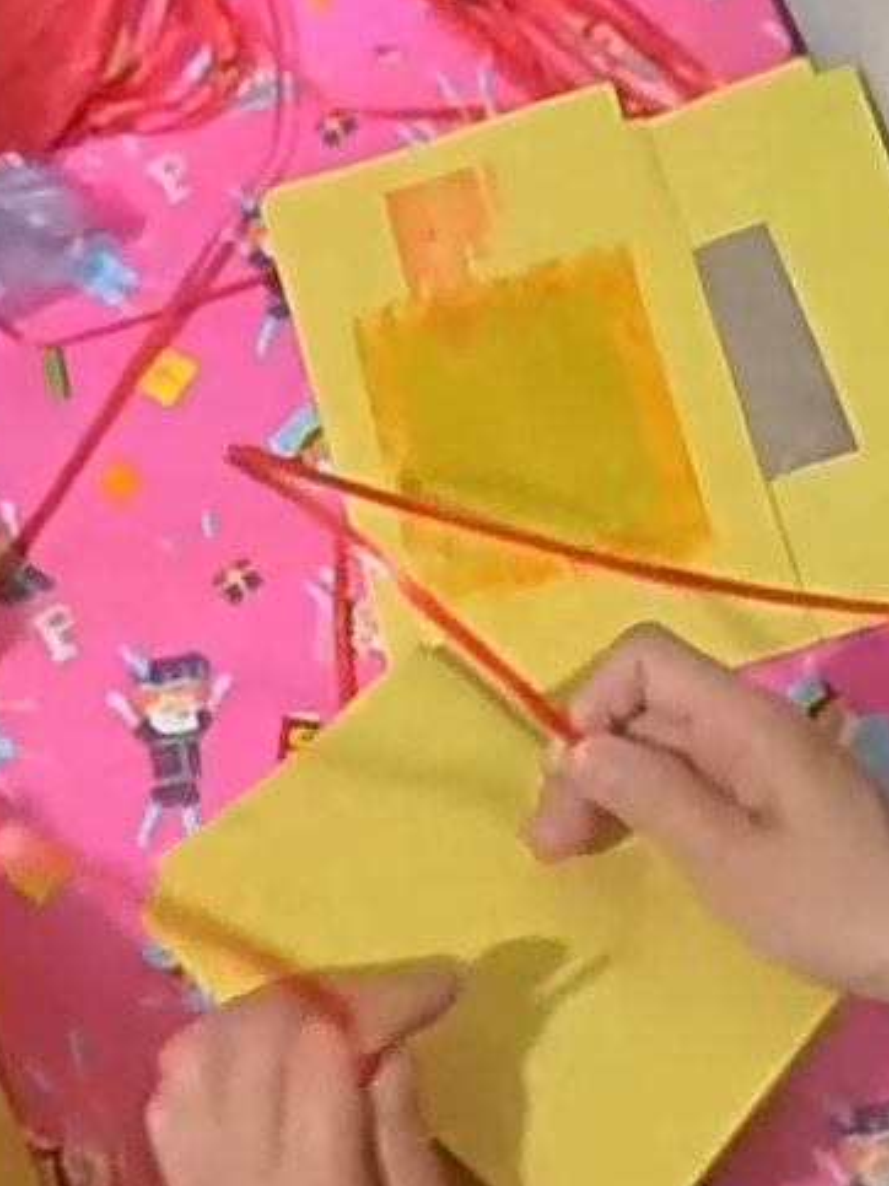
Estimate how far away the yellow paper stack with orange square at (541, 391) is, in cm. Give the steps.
Opposite edges: (536, 104), (729, 661)
Actual size ≈ 23.7 cm
Size in the image = sqrt((729 - 536)^2 + (661 - 104)^2) = 589 px
Focal length ≈ 1730 px
Depth = focal length * actual size / size in the image = 1730 * 23.7 / 589 = 69.6 cm
